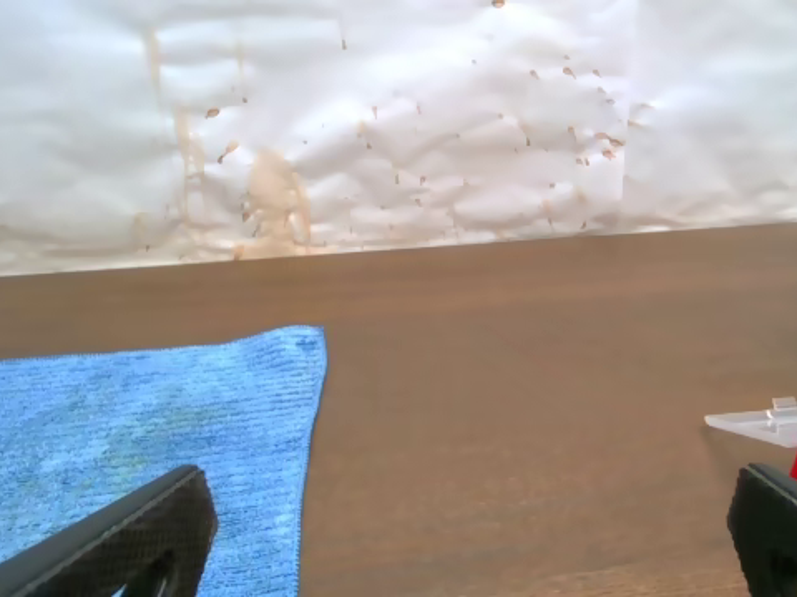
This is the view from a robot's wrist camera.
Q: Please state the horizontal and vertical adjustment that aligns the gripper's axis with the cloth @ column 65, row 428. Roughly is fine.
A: 28 centimeters left, 16 centimeters down.
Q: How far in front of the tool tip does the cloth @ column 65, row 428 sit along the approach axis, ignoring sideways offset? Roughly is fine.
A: 19 centimeters.
